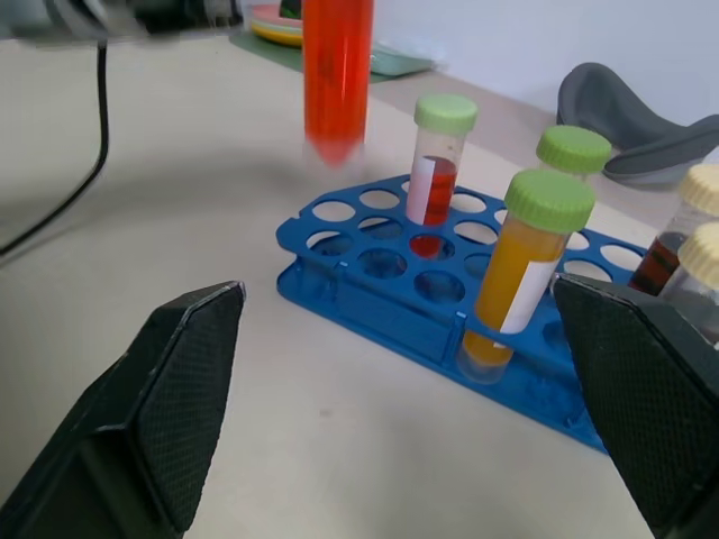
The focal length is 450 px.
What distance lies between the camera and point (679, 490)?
6.2 centimetres

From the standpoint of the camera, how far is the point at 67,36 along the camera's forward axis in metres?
0.212

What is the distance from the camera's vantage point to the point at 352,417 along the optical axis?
228mm

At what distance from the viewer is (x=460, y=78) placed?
69.0 cm

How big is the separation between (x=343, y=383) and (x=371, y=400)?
18 mm

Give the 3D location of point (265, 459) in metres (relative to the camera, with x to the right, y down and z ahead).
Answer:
(-0.041, 0.090, 0.205)

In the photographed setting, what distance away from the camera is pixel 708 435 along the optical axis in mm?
57

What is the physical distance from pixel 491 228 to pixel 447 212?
32mm

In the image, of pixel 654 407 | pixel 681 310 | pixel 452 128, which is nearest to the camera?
pixel 654 407

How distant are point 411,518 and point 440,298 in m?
0.111

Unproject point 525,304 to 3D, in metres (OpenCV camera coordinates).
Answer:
(0.081, 0.018, 0.209)

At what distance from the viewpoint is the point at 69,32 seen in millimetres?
210

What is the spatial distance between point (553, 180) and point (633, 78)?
48.1 centimetres

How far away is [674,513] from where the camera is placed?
6.3cm

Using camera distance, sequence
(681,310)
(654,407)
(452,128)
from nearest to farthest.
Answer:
1. (654,407)
2. (681,310)
3. (452,128)

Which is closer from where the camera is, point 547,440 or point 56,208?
point 547,440

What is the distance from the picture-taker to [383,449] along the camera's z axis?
0.214m

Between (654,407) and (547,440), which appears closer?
(654,407)

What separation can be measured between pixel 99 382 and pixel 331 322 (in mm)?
220

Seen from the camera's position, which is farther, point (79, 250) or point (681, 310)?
point (79, 250)

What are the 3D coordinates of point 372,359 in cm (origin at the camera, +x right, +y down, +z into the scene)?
(1.1, 5.4, 25.9)

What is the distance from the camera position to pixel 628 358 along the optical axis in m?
0.073
